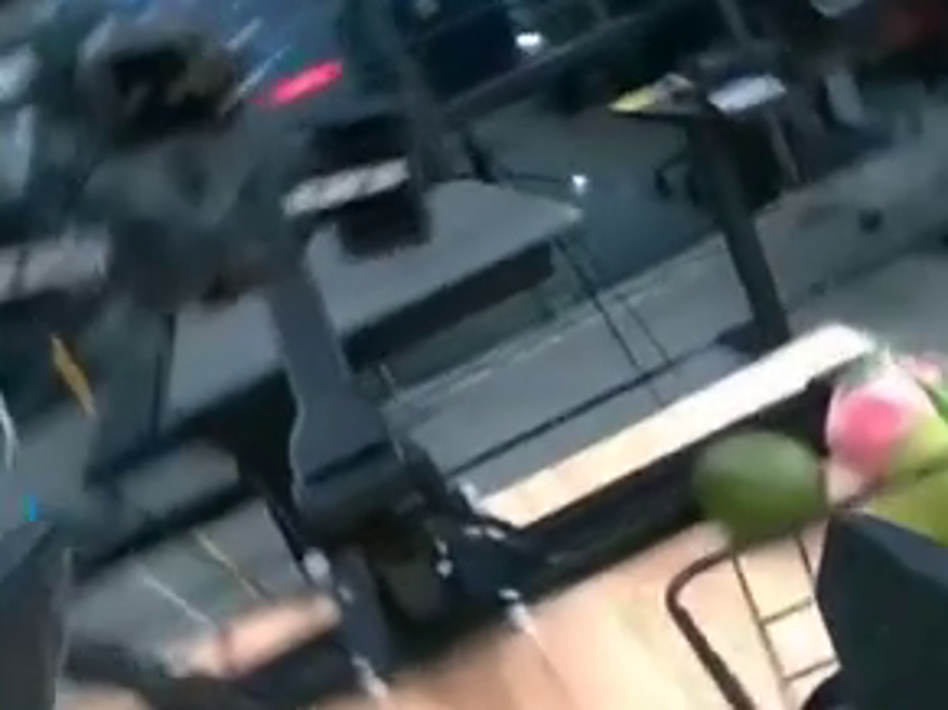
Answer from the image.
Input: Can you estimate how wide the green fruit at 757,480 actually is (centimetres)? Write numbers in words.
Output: seven centimetres
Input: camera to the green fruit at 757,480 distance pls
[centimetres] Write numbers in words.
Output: sixty-four centimetres
